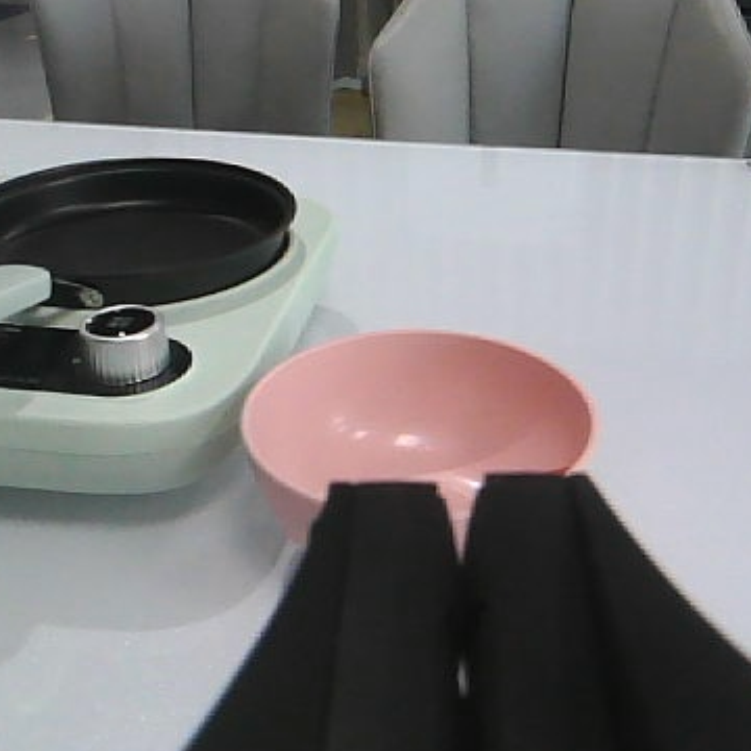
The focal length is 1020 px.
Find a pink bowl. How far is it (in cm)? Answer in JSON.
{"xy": [403, 403], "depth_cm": 43.9}
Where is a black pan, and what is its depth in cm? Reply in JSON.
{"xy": [130, 230], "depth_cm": 55.1}
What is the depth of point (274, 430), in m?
0.388
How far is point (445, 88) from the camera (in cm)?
131.7
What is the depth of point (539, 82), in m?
1.350
